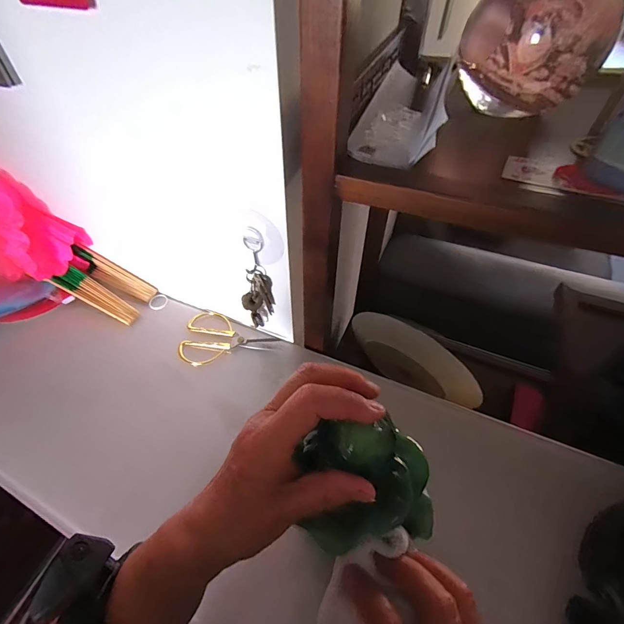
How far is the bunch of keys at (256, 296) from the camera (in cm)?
48.1
